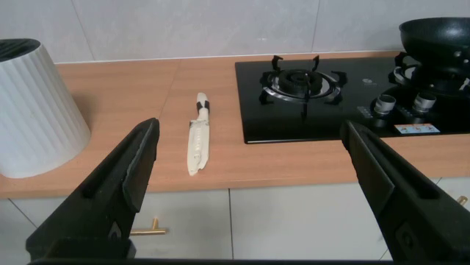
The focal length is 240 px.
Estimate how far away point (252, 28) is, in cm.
84.3
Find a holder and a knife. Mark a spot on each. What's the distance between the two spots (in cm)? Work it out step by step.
Holder: at (37, 110), depth ≈ 37.4 cm
Knife: at (198, 132), depth ≈ 49.0 cm
Gap in the image plane ≈ 24.1 cm
Depth gap = 49.0 − 37.4 = 11.6 cm
Distance = √(gap in the image plane² + depth gap²) = √(24.1² + 11.6²) = 26.7 cm
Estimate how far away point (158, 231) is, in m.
0.482
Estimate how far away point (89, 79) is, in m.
0.720
